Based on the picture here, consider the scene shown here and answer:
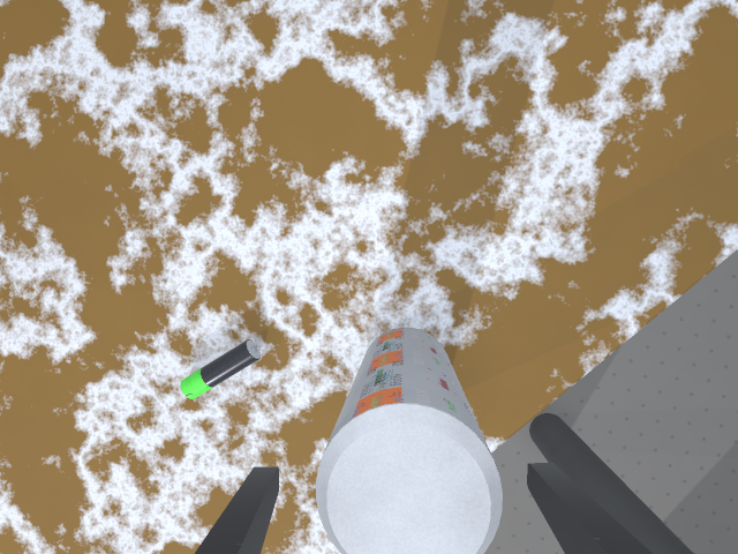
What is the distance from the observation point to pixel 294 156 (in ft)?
0.791

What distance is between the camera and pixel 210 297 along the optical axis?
9.85 inches

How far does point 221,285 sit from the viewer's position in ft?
0.817

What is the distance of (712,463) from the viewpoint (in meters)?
0.948

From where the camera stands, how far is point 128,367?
0.257 metres

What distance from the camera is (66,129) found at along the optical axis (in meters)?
0.254

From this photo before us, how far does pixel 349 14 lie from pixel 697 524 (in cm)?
133.1

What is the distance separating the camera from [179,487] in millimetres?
258

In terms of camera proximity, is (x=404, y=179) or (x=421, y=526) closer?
(x=421, y=526)

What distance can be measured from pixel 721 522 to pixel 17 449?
1381mm

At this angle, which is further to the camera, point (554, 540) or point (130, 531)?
point (554, 540)

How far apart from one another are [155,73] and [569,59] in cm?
25.1

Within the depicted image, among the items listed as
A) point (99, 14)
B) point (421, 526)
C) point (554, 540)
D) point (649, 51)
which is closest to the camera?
point (421, 526)

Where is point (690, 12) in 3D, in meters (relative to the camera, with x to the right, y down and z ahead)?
(0.179, -0.147, 0.217)

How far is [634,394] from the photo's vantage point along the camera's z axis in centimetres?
95.7

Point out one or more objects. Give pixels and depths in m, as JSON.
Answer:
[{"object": "battery", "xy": [220, 369], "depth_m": 0.236}, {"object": "can", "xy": [408, 458], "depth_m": 0.107}]

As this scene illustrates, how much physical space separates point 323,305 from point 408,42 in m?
0.166

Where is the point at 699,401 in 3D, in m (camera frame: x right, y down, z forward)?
(0.799, 0.300, 0.944)
